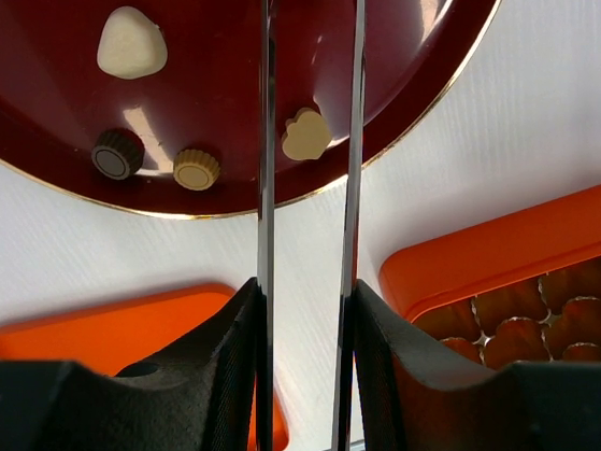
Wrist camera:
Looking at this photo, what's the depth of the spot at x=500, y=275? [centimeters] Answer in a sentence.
The camera sees the spot at x=500, y=275 at a depth of 23.2 cm.
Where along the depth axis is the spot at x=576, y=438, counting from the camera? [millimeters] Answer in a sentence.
The camera sees the spot at x=576, y=438 at a depth of 30 mm.
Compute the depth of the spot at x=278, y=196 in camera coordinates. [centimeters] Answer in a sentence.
From the viewpoint of this photo, the spot at x=278, y=196 is 23.5 cm away.
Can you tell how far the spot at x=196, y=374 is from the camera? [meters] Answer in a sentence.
The z-distance from the camera to the spot at x=196, y=374 is 0.069 m.
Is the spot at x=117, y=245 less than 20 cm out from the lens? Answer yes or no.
no
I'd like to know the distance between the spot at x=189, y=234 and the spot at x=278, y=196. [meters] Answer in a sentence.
From the spot at x=189, y=234 to the spot at x=278, y=196 it is 0.070 m.
